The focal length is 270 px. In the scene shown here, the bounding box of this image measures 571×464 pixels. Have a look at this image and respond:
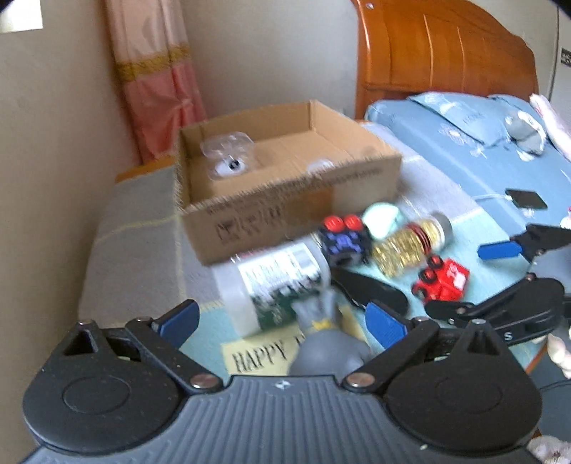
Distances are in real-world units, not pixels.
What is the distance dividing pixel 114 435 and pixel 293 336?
193 mm

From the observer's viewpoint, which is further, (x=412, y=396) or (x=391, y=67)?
(x=391, y=67)

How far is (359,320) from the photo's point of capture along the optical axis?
0.224 meters

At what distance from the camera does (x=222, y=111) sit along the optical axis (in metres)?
1.019

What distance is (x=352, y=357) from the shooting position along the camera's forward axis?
15.6 cm

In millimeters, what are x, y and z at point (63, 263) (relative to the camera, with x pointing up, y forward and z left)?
(-35, 289, 320)

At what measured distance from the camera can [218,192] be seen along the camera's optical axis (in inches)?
13.23

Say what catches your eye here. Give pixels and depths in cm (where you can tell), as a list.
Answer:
- pink curtain [156, 82]: 58.8 cm
- wooden headboard [445, 49]: 85.1 cm
- cardboard box [285, 178]
- bed [464, 150]: 67.8 cm

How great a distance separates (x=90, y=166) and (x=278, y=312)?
0.486 metres

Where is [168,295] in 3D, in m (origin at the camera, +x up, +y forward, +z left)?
(-0.056, 0.251, 0.117)

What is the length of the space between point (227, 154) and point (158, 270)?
0.579 ft

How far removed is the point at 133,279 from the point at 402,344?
0.279 meters

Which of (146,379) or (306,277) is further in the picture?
(306,277)

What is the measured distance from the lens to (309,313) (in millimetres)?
190

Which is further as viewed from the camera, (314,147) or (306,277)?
(314,147)

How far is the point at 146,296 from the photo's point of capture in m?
0.249

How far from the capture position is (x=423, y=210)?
32.1 centimetres

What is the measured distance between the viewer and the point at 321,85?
1.056 m
